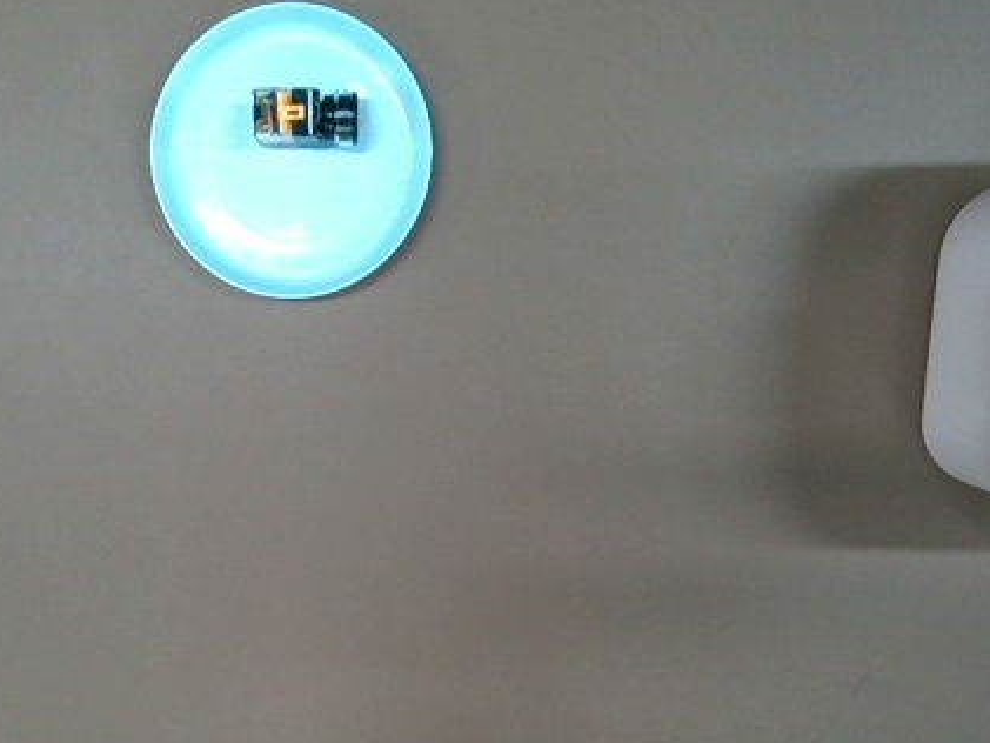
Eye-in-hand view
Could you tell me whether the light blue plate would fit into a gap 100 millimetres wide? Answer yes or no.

no

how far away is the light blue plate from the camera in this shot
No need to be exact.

about 613 millimetres

